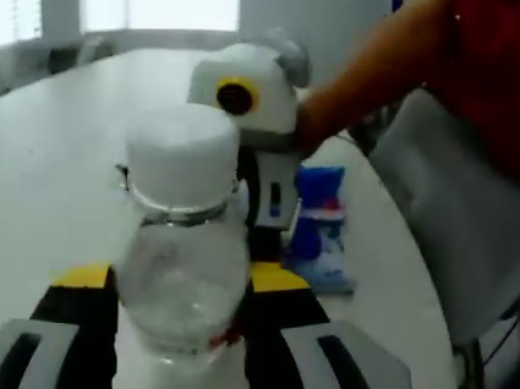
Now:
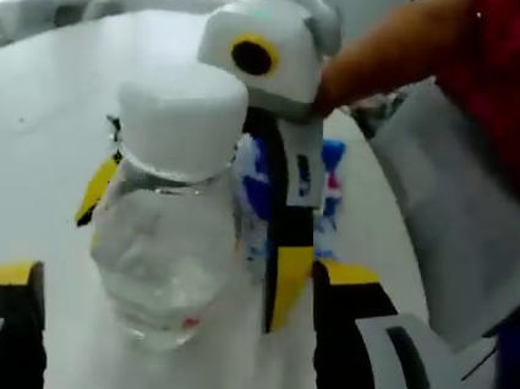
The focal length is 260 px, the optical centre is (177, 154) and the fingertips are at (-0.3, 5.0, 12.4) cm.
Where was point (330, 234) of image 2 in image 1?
[338, 254]
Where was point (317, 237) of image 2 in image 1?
[325, 259]
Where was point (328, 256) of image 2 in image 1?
[336, 275]
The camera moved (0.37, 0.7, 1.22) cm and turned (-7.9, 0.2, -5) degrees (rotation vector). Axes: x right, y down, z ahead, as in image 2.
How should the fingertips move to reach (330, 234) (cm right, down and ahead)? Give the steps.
Same point in image 1: (338, 254)
Lens distortion: too large to triangulate
Depth ~ 22.8 cm
Right of the camera ~ 16.1 cm
Down from the camera ~ 8.3 cm
Offset = (right, down, depth) - fingertips = (16.1, 8.3, 22.8) - (-0.3, 5.0, 12.4) = (16.4, 3.3, 10.4) cm
Between the fingers? no
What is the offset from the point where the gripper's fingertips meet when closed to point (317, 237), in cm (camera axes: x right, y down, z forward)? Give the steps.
Same point in image 1: (325, 259)
Lens distortion: too large to triangulate
Depth ~ 22.6 cm
Right of the camera ~ 14.2 cm
Down from the camera ~ 8.4 cm
Offset = (right, down, depth) - fingertips = (14.2, 8.4, 22.6) - (-0.3, 5.0, 12.4) = (14.5, 3.4, 10.2) cm
Between the fingers? no
